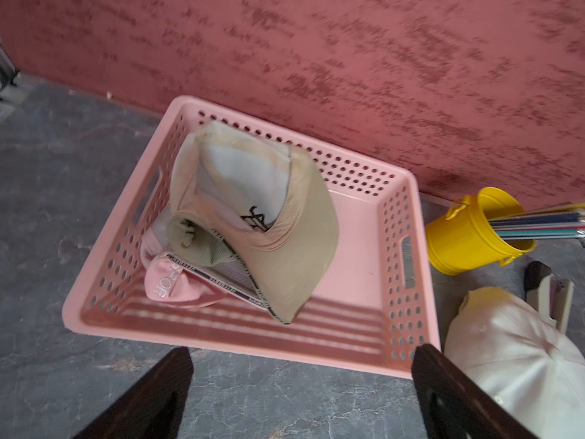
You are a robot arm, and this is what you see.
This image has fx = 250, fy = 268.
the yellow pencil cup z-depth:
14 inches.
breadth of the pink basket:
13 inches.
the pink basket depth:
13 inches.
the pink basket at column 364, row 321 to the yellow pencil cup at column 464, row 244 straight line:
7 inches.
